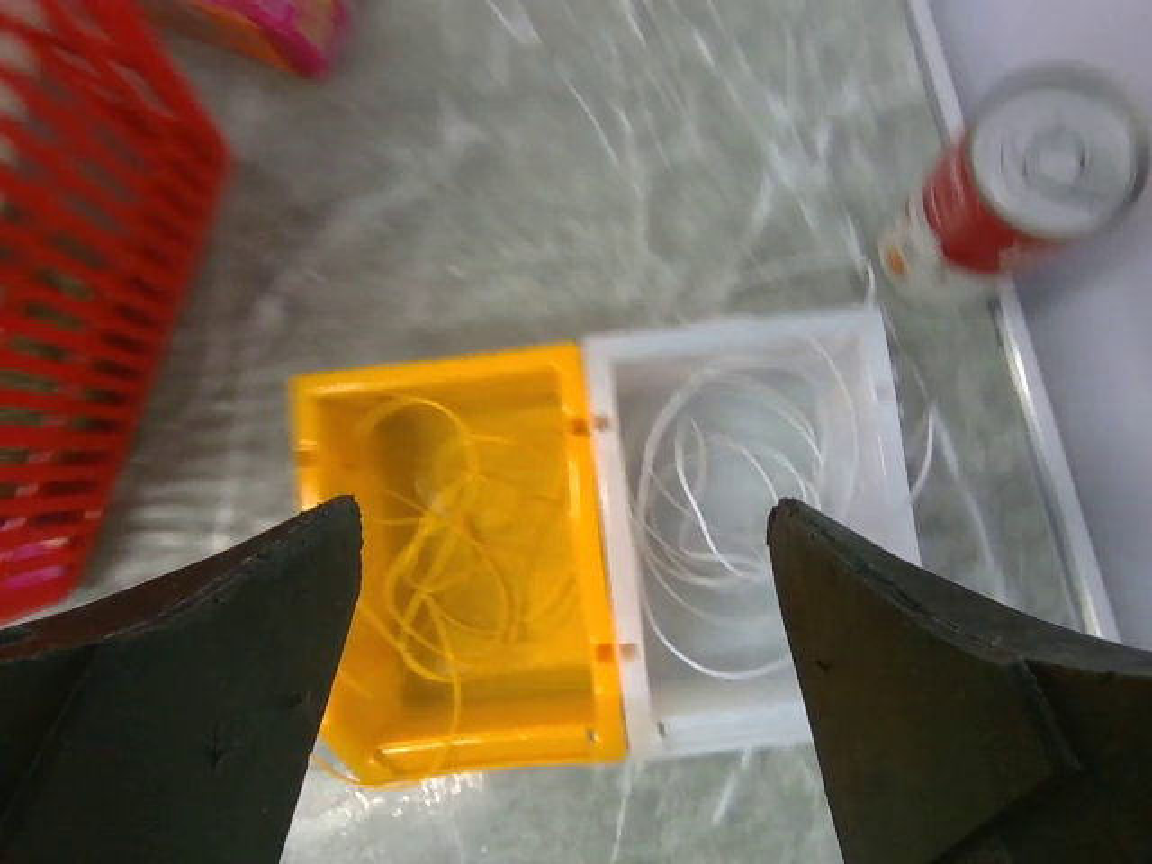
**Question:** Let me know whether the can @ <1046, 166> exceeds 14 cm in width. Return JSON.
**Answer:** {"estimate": false}

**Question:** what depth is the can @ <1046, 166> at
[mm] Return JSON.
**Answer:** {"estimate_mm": 268}

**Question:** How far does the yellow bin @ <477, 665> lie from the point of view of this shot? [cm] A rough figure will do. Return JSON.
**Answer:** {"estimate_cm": 35}

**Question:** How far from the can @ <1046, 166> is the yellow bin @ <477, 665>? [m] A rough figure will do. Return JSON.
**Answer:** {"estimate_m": 0.33}

